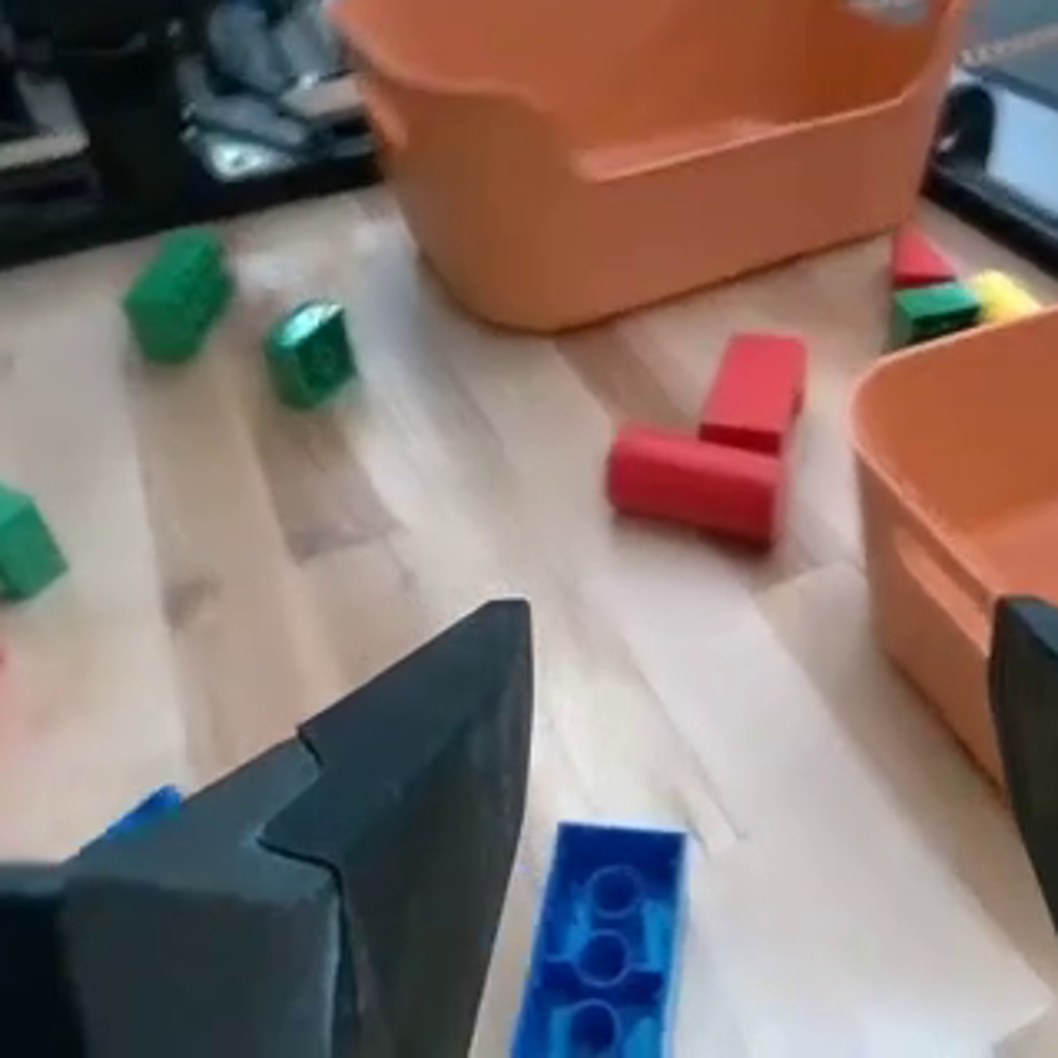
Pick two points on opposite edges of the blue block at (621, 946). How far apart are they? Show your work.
Real size ≈ 3.3 cm
Edges: (536, 936), (678, 953)
Size in the image = sqrt((678 - 536)^2 + (953 - 936)^2) = 143 px
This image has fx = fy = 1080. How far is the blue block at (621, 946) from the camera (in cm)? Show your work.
Depth = focal length * real size / size in the image = 1080 * 3.3 / 143 = 24.9 cm
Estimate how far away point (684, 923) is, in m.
0.268
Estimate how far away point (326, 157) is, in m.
0.607
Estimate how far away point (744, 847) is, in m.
0.284
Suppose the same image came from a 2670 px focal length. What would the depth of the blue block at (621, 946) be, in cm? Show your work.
Depth = focal length * real size / size in the image = 2670 * 3.3 / 143 = 61.6 cm
